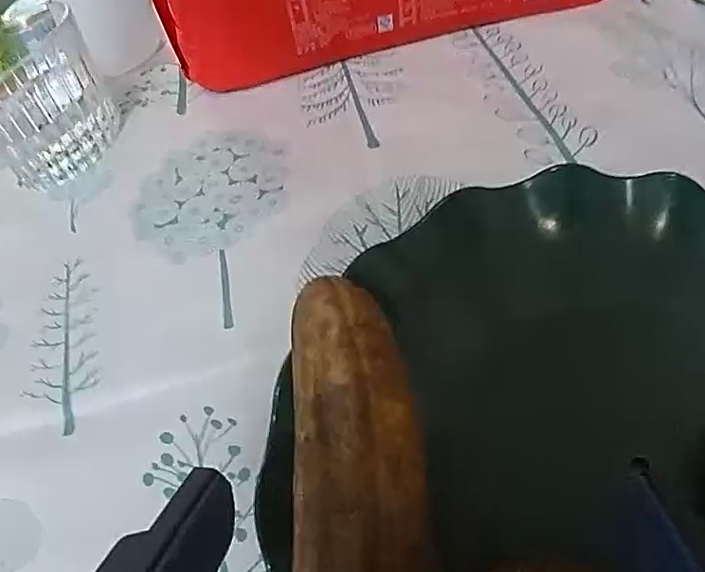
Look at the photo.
In this photo, does point <329, 133> lie less than 8 inches from the point the shot was taken from?
=> no
Need to know the nearer one: point <136, 300> or point <554, 299>.
=> Of point <554, 299> and point <136, 300>, the one nearer the lens is point <554, 299>.
Tell me whether point <636, 37> is closer to the camera than point <258, 238>.
=> no
Is point <36, 187> nearer than 6 inches to the camera or not?
=> no
Find the distance between point <570, 396> and the camera.
=> The estimated depth of point <570, 396> from the camera is 7.5 inches.
